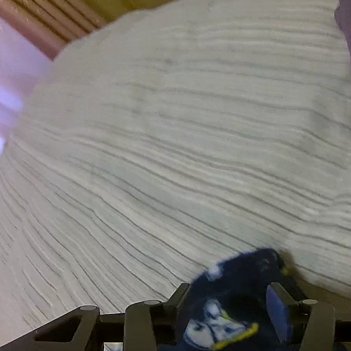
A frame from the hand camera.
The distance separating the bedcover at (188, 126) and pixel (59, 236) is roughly 23.8 centimetres.
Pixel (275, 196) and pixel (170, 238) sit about 10.3 centimetres from each other.
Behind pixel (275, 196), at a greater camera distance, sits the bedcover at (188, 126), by 9.3 centimetres.
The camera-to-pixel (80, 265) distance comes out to 32.7 centimetres.
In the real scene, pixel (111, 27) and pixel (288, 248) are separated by 68.0 centimetres, point to point.
